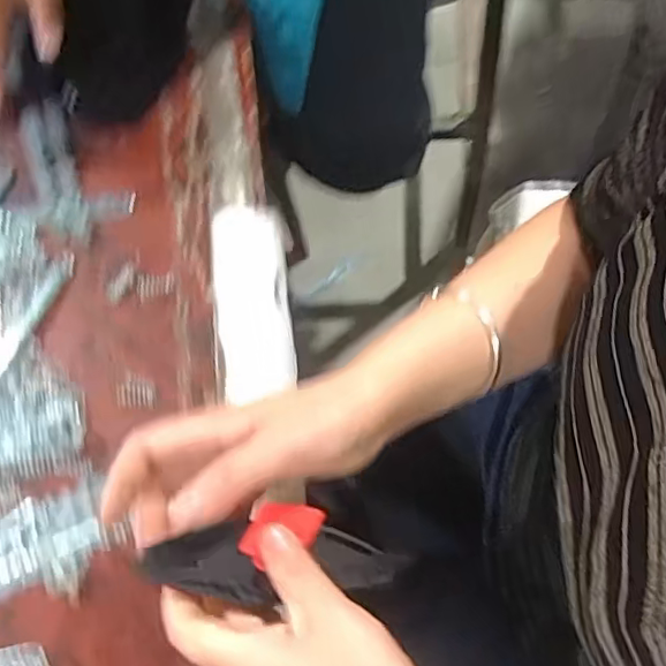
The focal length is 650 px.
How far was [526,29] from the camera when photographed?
1.43 m

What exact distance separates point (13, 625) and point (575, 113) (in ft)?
4.08

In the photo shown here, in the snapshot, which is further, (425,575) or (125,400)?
(425,575)

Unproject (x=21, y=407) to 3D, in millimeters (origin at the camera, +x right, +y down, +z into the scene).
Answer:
(-194, 53, 450)

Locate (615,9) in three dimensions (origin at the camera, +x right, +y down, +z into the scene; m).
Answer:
(0.601, -0.659, 1.434)

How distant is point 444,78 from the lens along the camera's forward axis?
1338 millimetres

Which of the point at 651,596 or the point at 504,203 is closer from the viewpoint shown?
the point at 651,596

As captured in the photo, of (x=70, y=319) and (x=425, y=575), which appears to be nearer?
(x=70, y=319)

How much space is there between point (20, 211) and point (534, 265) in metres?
0.35

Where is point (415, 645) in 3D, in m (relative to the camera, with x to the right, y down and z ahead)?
(0.067, 0.259, 0.499)

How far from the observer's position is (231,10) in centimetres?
55.7

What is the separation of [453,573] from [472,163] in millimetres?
648

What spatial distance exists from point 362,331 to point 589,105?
0.61 metres

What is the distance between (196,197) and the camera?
505 mm

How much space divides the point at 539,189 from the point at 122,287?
18.27 inches

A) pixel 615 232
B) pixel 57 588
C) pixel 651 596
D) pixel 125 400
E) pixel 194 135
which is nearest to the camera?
pixel 651 596

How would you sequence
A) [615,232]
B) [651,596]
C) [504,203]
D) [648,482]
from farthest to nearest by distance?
[504,203], [615,232], [648,482], [651,596]

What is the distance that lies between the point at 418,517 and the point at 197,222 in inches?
11.26

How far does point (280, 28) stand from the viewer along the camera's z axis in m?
0.57

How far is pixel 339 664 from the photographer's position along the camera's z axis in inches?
11.00

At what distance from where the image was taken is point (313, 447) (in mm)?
314

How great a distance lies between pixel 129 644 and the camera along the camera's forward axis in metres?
0.39

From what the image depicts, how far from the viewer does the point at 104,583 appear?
0.40 m
